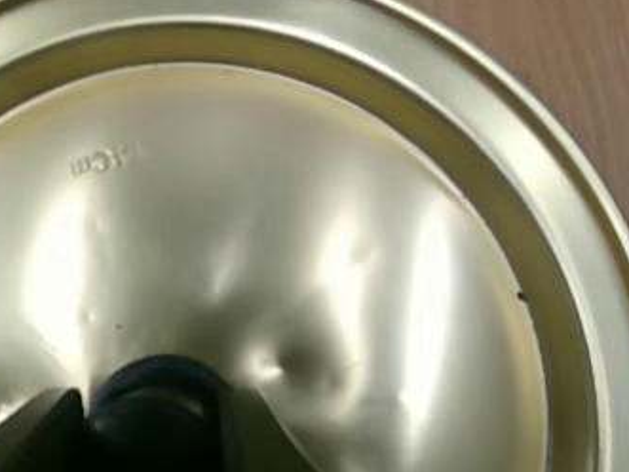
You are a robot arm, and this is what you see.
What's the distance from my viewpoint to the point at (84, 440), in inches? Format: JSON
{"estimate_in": 4.5}
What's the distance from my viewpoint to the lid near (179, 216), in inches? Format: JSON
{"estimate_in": 5.9}
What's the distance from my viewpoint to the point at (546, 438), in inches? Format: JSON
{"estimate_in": 5.7}
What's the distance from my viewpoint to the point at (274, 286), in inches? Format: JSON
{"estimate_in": 5.8}
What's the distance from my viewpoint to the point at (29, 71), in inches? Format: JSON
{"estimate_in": 5.8}
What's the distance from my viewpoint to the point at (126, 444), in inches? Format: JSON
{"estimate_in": 4.4}
